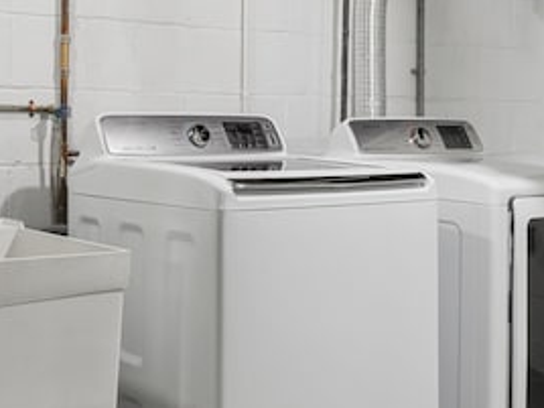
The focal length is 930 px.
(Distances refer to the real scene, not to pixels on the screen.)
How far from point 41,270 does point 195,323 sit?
466mm

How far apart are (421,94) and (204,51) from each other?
105 cm

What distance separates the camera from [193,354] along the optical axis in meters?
2.11

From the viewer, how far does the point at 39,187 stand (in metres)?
2.66

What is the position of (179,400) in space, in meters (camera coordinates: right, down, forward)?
(-0.21, 0.45, 2.15)

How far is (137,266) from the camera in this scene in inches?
88.9

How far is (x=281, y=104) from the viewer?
10.7ft

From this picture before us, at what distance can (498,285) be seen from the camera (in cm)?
261

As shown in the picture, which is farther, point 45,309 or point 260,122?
point 260,122

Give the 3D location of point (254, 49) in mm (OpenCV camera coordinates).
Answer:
(-58, -525, 3151)

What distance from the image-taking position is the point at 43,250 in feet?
6.93

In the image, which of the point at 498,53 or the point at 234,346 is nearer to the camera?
the point at 234,346

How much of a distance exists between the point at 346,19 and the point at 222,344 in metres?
1.71

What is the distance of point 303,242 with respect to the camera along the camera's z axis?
2124 mm

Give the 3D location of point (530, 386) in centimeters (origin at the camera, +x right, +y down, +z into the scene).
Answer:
(69, 49, 271)

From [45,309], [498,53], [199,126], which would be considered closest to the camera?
[45,309]

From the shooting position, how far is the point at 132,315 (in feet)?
7.48

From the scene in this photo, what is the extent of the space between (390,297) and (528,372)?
23.9 inches

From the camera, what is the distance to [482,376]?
2.63 meters

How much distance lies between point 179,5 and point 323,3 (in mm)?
643

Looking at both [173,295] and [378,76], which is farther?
[378,76]

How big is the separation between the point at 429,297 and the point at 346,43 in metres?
1.28

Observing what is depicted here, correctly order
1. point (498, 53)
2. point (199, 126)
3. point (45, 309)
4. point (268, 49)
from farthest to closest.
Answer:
point (498, 53)
point (268, 49)
point (199, 126)
point (45, 309)
